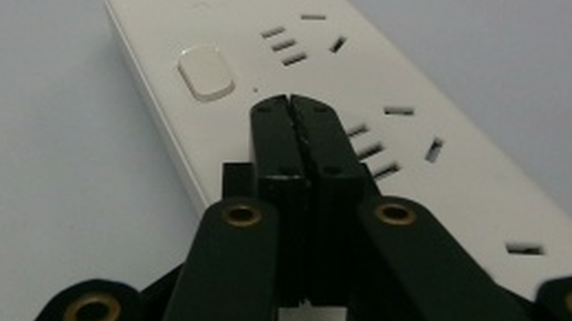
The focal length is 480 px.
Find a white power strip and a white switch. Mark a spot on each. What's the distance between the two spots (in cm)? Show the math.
White power strip: at (240, 31), depth ≈ 14.2 cm
White switch: at (203, 67), depth ≈ 13.2 cm
Difference in the image plane ≈ 1.5 cm
Depth difference = 14.2 − 13.2 = 1.0 cm
Distance = √(difference in the image plane² + depth difference²) = √(1.5² + 1.0²) = 1.8 cm
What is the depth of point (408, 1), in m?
0.196
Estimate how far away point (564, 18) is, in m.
0.188
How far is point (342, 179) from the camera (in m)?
0.073
